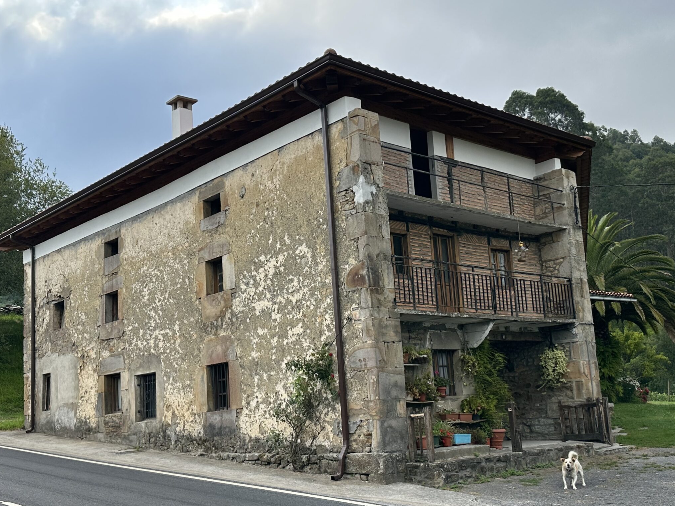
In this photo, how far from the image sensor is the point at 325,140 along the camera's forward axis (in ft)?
45.7

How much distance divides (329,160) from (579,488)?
7261mm

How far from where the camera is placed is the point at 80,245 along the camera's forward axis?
21.3 meters

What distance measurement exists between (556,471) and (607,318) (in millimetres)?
10850

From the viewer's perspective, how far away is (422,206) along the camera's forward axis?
15063mm

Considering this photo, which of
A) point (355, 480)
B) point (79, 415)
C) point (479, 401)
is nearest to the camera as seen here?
point (355, 480)

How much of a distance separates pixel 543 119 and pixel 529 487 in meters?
48.2

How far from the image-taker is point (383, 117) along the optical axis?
15.1 m

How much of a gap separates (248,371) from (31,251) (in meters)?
12.0

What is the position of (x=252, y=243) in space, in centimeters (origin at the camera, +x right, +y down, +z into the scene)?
(-183, -20, 1561)

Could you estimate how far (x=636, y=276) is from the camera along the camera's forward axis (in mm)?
23871

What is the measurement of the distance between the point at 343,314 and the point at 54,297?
12462mm

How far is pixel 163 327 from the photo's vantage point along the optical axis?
1780cm

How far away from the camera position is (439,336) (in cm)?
1579

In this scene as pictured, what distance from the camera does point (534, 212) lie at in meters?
18.8

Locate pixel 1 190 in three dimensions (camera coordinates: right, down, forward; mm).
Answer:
(-14748, -2736, 32058)

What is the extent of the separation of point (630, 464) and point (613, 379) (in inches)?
399

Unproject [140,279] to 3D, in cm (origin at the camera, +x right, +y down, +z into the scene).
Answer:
(-505, 67, 1868)

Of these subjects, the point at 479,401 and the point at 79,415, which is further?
the point at 79,415

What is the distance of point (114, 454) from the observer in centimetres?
1679

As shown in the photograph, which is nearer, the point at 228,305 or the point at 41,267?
the point at 228,305

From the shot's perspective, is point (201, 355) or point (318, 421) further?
point (201, 355)

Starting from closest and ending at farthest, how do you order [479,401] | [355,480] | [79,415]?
[355,480], [479,401], [79,415]
